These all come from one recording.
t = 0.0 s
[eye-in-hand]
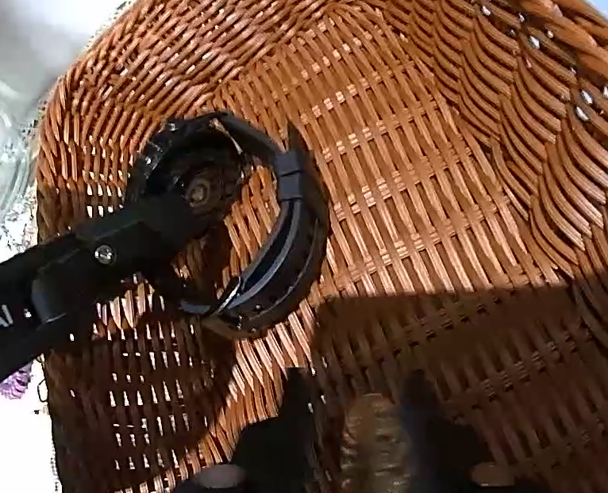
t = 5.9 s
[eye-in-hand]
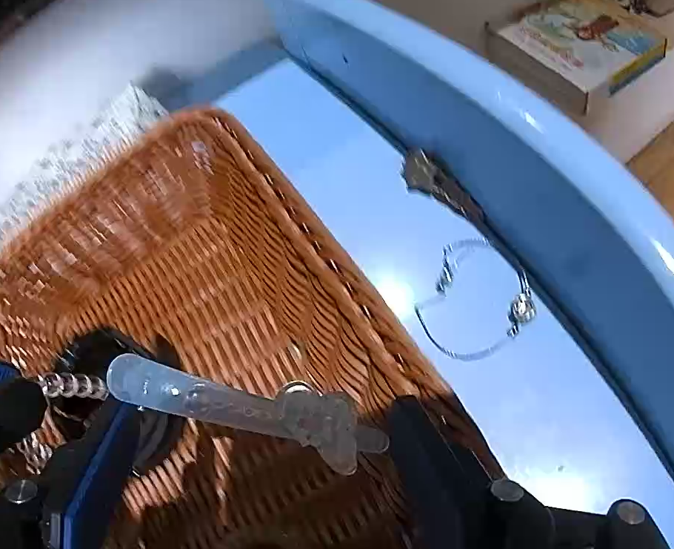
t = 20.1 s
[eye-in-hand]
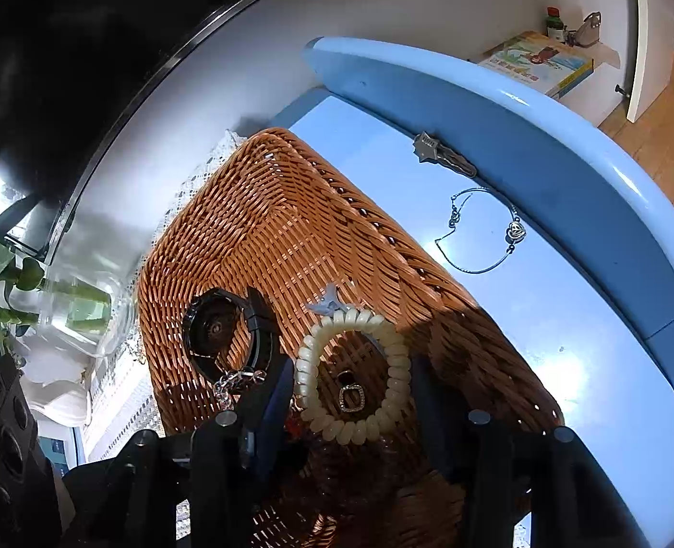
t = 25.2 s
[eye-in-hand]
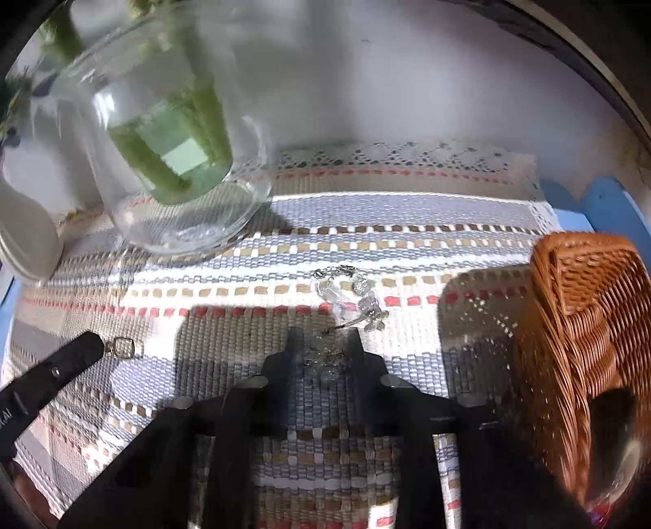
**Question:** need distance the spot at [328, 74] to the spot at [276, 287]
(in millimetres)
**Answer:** 166 mm

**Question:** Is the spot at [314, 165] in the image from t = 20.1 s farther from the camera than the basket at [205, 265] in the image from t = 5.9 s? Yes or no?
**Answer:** no

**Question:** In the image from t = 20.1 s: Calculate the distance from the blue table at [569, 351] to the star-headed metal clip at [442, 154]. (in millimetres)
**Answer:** 158 mm

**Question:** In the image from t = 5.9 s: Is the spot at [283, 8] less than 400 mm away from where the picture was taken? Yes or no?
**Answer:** yes

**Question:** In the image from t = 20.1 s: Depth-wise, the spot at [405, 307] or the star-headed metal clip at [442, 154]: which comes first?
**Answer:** the spot at [405, 307]

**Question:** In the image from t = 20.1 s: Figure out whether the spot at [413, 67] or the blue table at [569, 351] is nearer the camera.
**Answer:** the blue table at [569, 351]

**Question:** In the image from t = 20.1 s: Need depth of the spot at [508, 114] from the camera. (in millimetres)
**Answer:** 108 mm

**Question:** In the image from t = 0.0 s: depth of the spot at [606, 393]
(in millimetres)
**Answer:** 104 mm

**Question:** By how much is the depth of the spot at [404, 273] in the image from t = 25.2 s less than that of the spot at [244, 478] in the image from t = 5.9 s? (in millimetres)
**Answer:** 34 mm

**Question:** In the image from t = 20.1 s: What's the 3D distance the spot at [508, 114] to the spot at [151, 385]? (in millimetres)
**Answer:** 413 mm

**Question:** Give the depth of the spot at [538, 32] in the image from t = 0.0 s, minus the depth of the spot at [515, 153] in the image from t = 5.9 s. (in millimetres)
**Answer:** -70 mm

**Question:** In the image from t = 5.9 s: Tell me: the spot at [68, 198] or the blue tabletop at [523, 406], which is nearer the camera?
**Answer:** the blue tabletop at [523, 406]

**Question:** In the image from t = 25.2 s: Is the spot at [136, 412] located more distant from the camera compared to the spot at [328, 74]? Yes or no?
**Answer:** no

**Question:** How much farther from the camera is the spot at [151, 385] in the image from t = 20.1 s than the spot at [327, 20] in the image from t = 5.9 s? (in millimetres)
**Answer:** 43 mm

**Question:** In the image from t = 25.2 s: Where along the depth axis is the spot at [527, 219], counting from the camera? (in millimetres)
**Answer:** 173 mm

